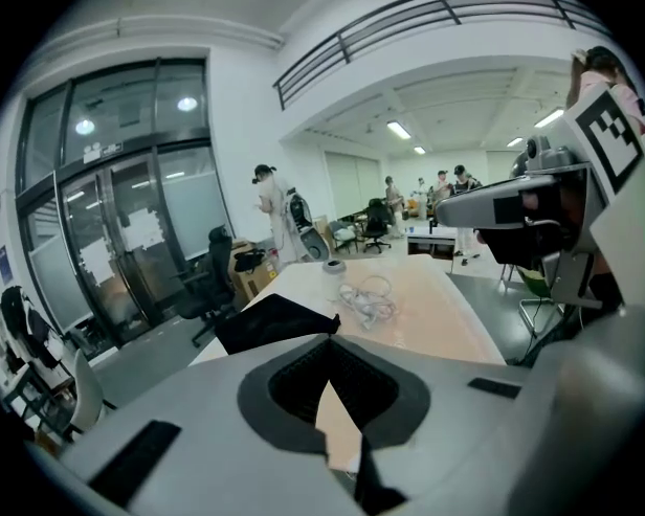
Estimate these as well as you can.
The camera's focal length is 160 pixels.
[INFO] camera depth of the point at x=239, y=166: 213.7 cm
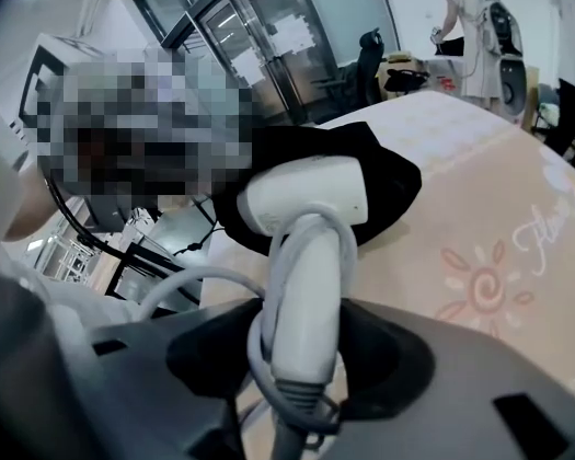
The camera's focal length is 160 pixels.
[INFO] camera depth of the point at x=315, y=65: 164.0 cm
